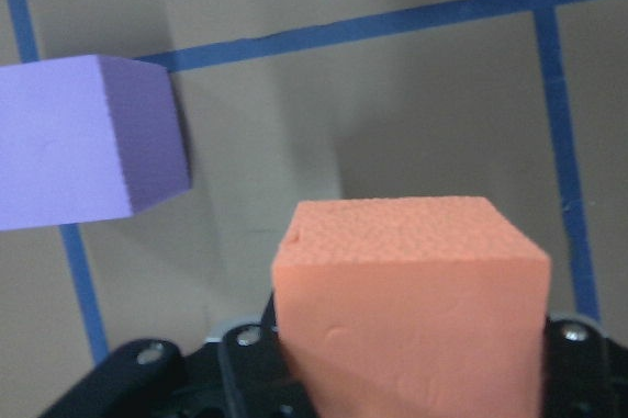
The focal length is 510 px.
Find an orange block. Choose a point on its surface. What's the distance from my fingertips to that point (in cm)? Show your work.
Where the fingertips would meet: at (397, 285), depth ~ 15.9 cm
Orange block: at (411, 300), depth ~ 10.3 cm
Ahead = object depth - fingertip depth = 10.3 - 15.9 = -5.6 cm
Right of the fingertips ~ -0.1 cm
Down from the fingertips ~ -1.1 cm
Distance = sqrt(ahead**2 + right**2 + down**2) = sqrt((-5.6)**2 + (-0.1)**2 + (-1.1)**2) = 5.7 cm
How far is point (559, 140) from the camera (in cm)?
23.1
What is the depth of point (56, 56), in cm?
24.5
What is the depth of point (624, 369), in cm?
10.4
